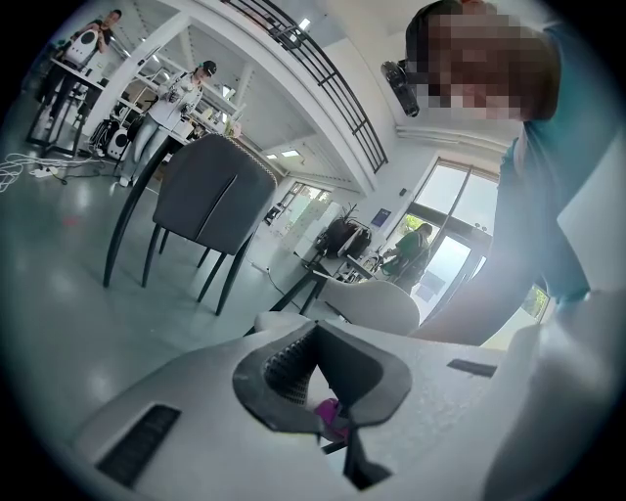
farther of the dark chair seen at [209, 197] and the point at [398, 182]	The point at [398, 182].
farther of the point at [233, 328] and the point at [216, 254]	The point at [216, 254].
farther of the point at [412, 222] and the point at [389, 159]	The point at [389, 159].
